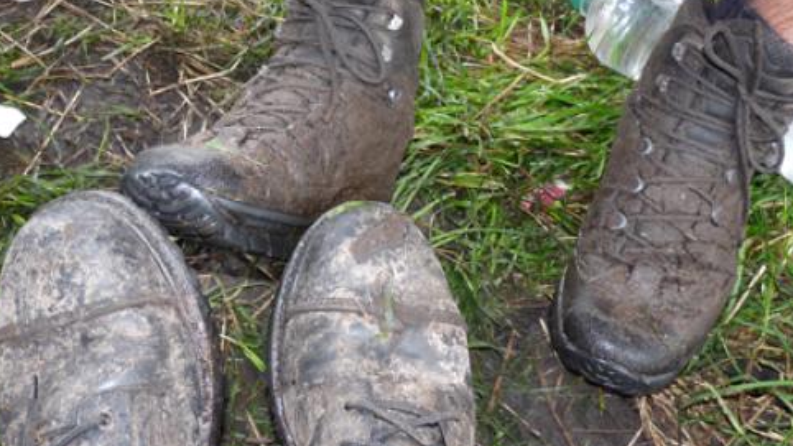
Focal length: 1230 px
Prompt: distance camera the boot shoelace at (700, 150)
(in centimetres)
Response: 84.6 centimeters

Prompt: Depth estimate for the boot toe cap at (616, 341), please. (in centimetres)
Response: 82.8 centimeters

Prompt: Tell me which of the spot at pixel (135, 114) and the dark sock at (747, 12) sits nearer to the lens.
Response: the dark sock at (747, 12)

